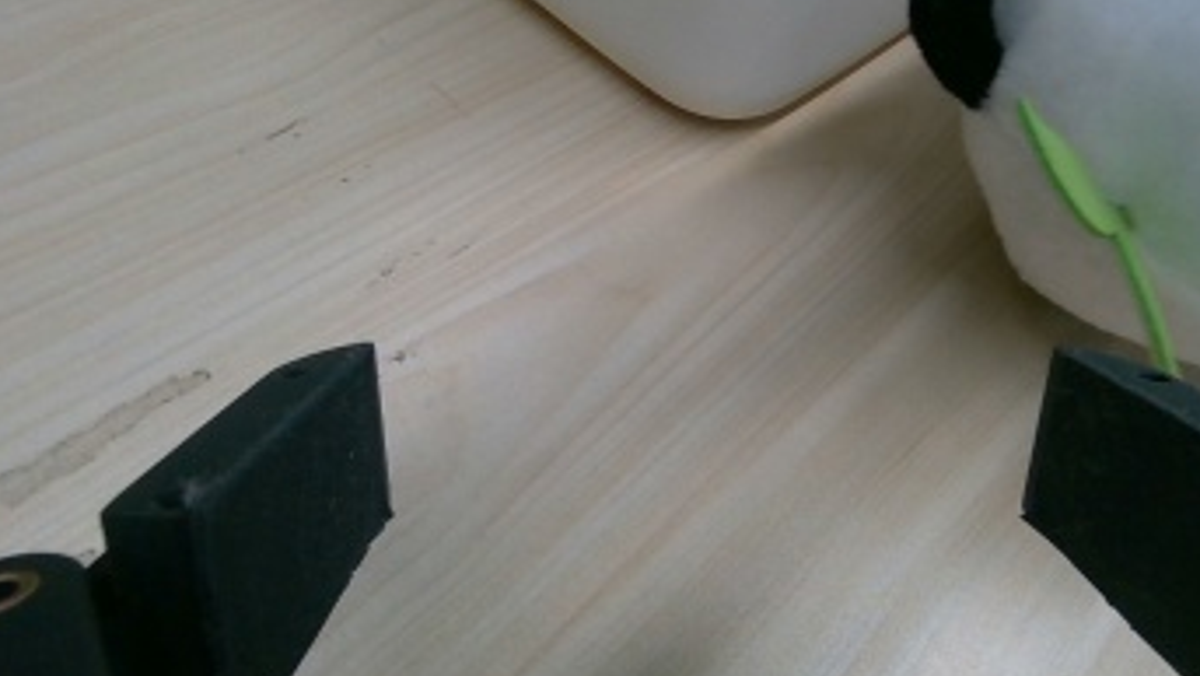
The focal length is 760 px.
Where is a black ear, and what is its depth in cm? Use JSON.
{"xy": [953, 1], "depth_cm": 16.5}
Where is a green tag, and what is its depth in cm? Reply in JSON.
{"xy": [1100, 215], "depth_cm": 15.4}
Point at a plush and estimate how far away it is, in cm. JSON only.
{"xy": [1177, 22], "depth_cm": 13.8}
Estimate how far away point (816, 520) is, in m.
0.175
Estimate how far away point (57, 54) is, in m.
0.221
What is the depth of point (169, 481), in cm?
6.5
